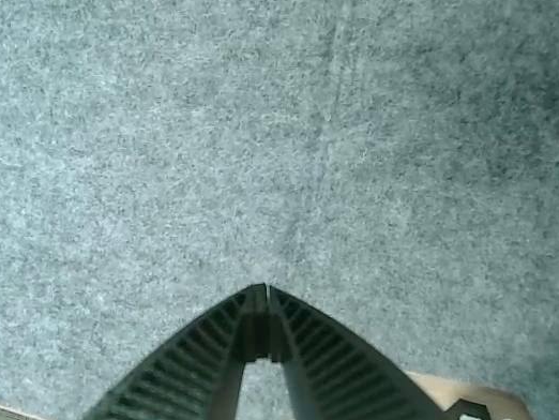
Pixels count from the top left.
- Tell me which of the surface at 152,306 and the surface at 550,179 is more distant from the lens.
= surface at 152,306
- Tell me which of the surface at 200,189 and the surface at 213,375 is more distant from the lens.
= surface at 200,189
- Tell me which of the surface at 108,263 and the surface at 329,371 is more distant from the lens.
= surface at 108,263
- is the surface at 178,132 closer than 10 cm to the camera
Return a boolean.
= False
